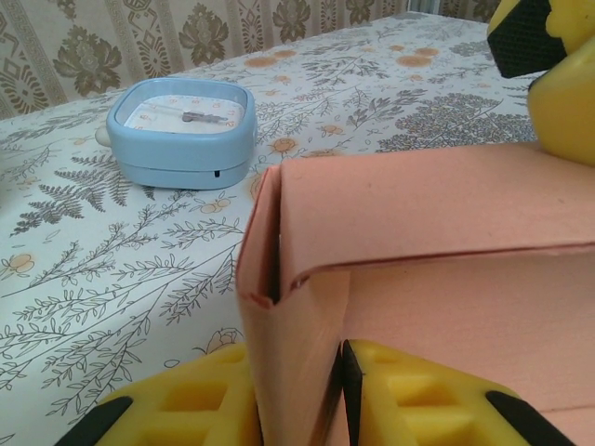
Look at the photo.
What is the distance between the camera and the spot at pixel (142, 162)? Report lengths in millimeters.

219 mm

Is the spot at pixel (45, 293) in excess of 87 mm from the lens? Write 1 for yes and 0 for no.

1

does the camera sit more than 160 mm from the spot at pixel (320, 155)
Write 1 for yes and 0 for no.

1

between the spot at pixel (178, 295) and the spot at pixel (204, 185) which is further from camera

the spot at pixel (204, 185)

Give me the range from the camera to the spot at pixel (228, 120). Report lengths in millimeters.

249 mm

